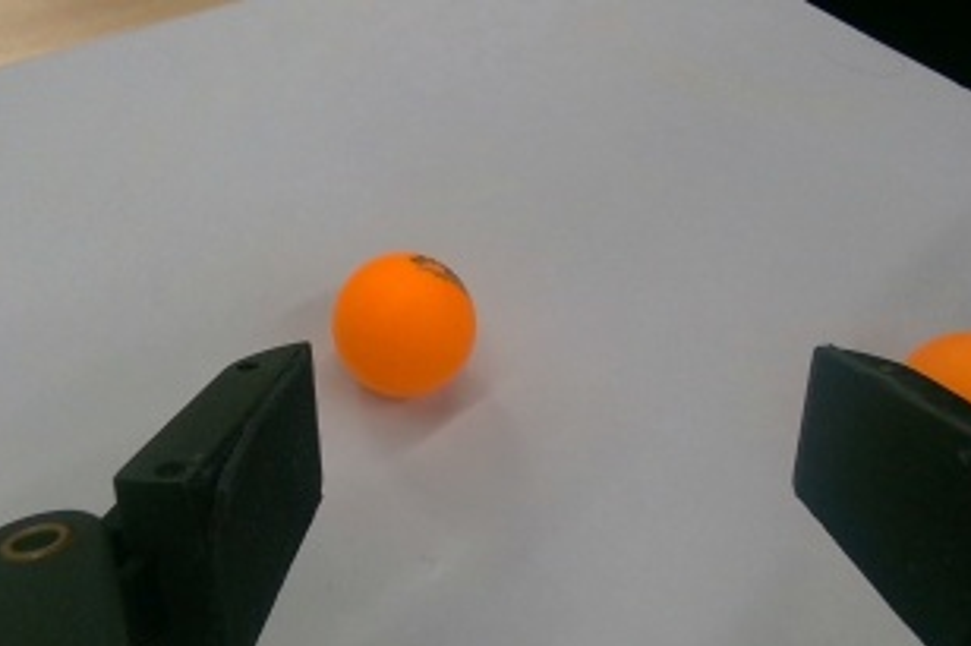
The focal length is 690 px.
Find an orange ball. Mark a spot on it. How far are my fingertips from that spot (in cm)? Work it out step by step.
Where the fingertips would meet: at (549, 390), depth: about 11.2 cm
Orange ball: at (401, 323), depth: about 17.9 cm
Forward = object depth - fingertip depth = 17.9 - 11.2 = 6.7 cm
Right of the fingertips: about -3.3 cm
Down from the fingertips: about -1.6 cm
Total distance = sqrt(forward^2 + right^2 + down^2) = sqrt(6.7^2 + (-3.3)^2 + (-1.6)^2) = 7.6 cm
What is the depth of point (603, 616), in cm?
17.6
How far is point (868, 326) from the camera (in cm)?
25.5
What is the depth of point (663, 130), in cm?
30.5
